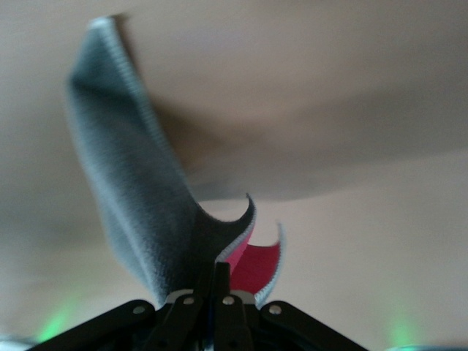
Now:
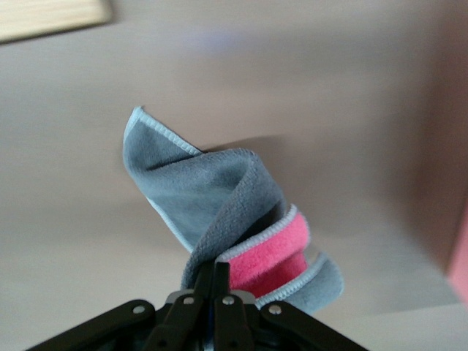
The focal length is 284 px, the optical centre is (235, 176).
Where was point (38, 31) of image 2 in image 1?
out of view
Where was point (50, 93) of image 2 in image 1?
out of view
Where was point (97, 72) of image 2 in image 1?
out of view
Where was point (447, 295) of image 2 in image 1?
out of view
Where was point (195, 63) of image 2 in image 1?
out of view
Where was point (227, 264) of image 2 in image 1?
on the gripper
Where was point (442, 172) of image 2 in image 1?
out of view
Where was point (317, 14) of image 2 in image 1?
out of view
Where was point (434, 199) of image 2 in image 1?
out of view
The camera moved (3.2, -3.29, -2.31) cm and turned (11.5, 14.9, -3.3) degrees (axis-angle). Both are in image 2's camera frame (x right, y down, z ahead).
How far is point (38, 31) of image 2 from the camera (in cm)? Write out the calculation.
Match in image 1: out of view, so can't triangulate
Estimated depth ≈ 16.8 cm
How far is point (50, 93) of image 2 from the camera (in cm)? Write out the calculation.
Match in image 1: out of view, so can't triangulate
Estimated depth ≈ 19.3 cm
